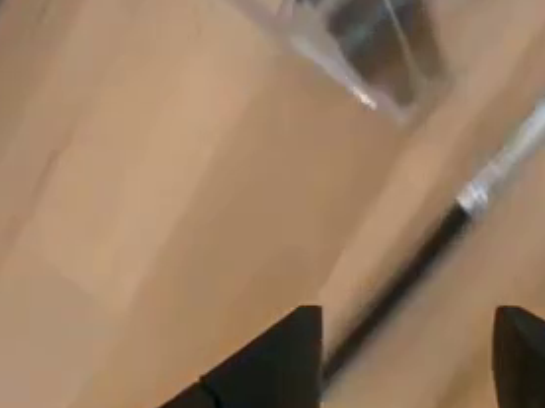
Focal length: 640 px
Q: depth from camera for the surface at [129, 28]
In centimeters, please. Number only.
A: 19.7
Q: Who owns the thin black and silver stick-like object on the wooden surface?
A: Can't tell from the photo.
Q: Find the distance between the surface at [320, 217] and the camera. In centimeters, please. Number only.
A: 16.9
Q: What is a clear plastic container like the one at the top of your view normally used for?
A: Holding or storing things
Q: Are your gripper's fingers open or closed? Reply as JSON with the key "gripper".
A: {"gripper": "open"}
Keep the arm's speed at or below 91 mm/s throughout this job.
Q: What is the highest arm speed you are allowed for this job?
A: 91 mm/s
Q: What's the depth to the silvery ferrule at [538, 123]? In centimeters, please. Number only.
A: 14.8
Q: At what distance from the camera does the surface at [24, 280] appear? In centimeters, please. Number only.
A: 20.7
